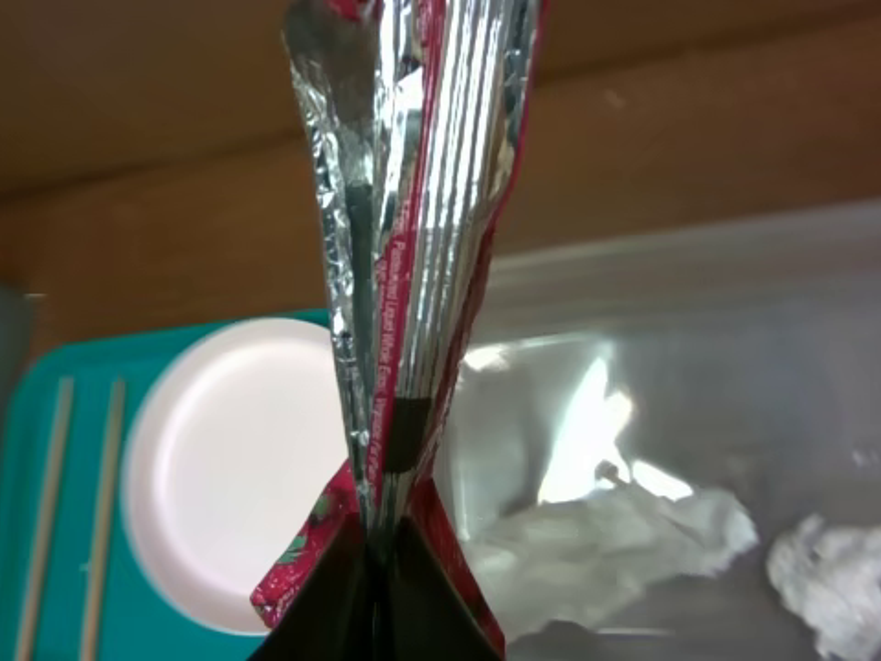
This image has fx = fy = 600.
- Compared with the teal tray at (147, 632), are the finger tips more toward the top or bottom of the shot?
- The finger tips are nearer the top of the shot than the teal tray at (147, 632).
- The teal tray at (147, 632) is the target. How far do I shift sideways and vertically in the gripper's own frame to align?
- It's 14.9 centimeters left and 26.5 centimeters down.
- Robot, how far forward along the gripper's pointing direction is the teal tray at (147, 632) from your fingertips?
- About 19.2 centimeters along the axis.
